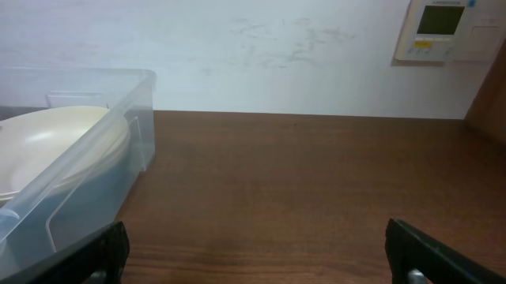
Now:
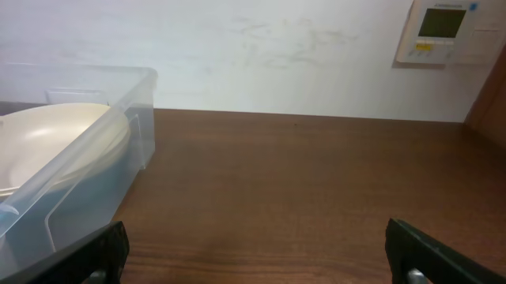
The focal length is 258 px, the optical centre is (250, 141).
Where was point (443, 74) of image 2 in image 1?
[443, 71]
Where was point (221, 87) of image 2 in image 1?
[221, 88]
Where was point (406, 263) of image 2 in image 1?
on the gripper
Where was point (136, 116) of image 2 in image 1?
[135, 118]
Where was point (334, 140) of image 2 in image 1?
[334, 139]
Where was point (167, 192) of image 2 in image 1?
[167, 194]
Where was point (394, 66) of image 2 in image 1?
[393, 64]
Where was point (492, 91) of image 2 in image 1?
[492, 88]
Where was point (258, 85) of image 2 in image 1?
[258, 85]
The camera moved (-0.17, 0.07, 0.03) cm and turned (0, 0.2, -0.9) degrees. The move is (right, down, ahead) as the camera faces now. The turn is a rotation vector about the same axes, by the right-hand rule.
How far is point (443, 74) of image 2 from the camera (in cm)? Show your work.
Same point in image 1: (443, 71)
Lens distortion: small
With the camera's turn undone = (443, 71) rotated by (0, -0.2, 0.9) degrees = (443, 74)
Parallax in x = 443 − 443 = 0 px, too small to triangulate
Estimated depth ≈ 57.8 cm
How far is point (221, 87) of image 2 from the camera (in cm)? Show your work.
Same point in image 1: (221, 88)
Lens distortion: small
With the camera's turn undone = (221, 88) rotated by (0, -0.2, 0.9) degrees = (221, 88)
Parallax in y = 88 − 87 = 1 px, too small to triangulate
Estimated depth ≈ 59.8 cm
